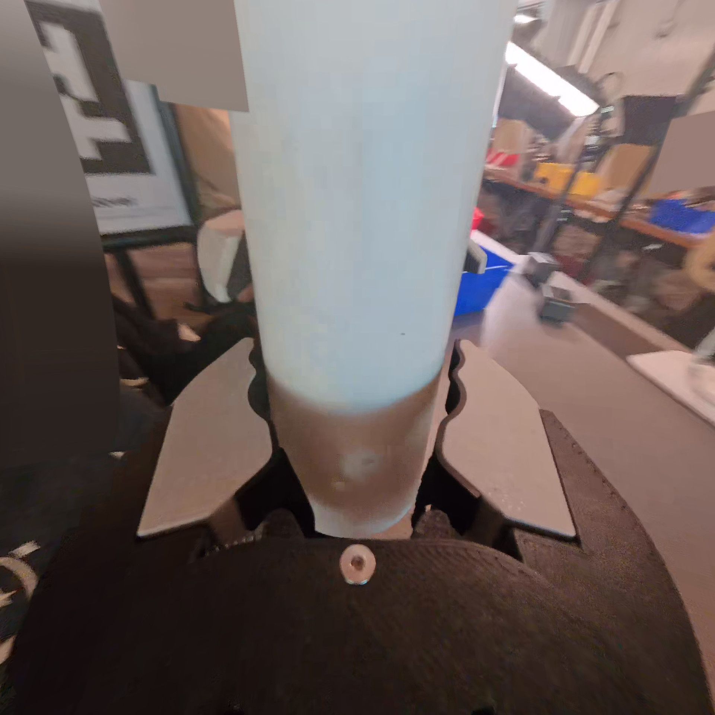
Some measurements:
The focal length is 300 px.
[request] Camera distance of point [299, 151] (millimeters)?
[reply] approx. 64 mm
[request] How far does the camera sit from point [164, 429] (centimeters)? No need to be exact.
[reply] approx. 8 cm
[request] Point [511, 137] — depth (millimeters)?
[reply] approx. 2485 mm
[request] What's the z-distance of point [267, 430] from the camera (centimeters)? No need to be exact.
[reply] approx. 8 cm
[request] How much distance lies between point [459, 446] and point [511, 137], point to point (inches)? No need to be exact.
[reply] approx. 129 in
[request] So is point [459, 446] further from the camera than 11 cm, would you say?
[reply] no
